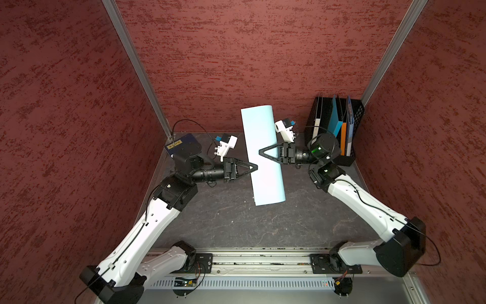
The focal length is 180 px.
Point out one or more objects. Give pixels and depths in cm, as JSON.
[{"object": "orange book", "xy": [344, 125], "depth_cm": 88.5}, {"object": "dark blue box", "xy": [186, 146], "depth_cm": 46.8}, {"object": "aluminium front rail", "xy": [231, 270], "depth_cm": 74.3}, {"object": "blue patterned book", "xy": [349, 118], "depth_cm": 92.4}]
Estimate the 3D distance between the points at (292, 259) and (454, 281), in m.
0.520
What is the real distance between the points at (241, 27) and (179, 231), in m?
0.939
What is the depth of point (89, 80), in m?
0.644
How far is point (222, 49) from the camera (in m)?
0.848
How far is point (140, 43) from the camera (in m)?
0.833
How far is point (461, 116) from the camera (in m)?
0.582
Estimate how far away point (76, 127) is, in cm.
59.8
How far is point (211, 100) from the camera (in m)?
1.073
